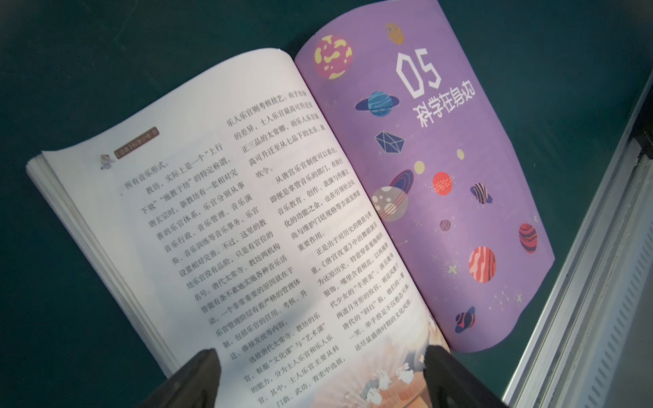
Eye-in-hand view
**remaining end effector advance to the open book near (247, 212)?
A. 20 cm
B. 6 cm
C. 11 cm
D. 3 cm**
B

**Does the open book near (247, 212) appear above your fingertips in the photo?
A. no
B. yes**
B

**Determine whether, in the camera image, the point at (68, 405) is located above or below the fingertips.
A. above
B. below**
B

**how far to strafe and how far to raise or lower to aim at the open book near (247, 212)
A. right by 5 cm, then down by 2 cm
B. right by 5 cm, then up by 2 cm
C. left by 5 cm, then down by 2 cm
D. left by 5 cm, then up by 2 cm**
D

